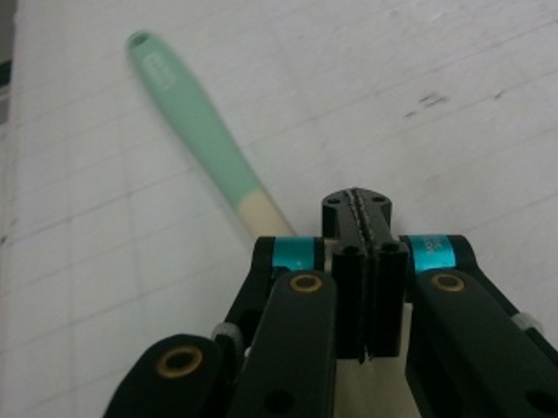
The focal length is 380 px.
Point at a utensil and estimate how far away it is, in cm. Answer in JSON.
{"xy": [196, 112], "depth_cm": 14.4}
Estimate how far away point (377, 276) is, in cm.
7.4
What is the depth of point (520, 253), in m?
0.101
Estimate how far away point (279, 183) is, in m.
0.124
